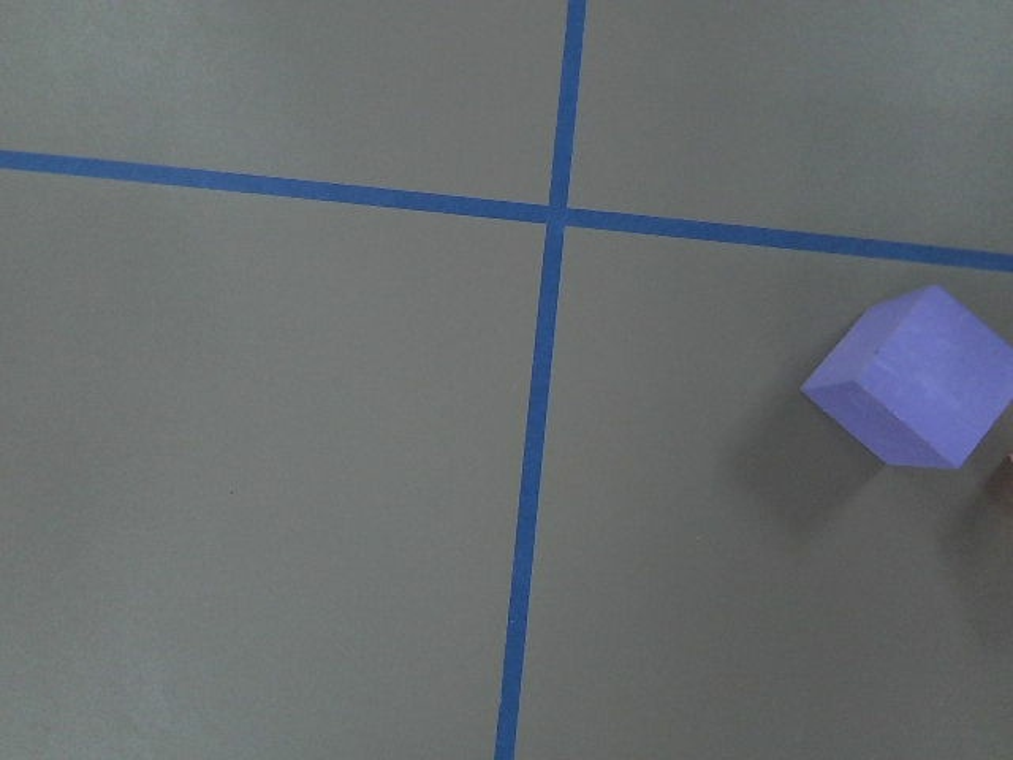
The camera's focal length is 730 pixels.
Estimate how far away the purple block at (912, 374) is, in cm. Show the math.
Actual size ~ 8.0 cm
Edges: (854, 325), (985, 435)
Size in the image = sqrt((985 - 854)**2 + (435 - 325)**2) = 171 px
Depth = focal length * actual size / size in the image = 730 * 8.0 / 171 = 34.2 cm
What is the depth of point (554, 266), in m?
0.39
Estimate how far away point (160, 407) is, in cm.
37.9
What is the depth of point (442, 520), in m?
0.38
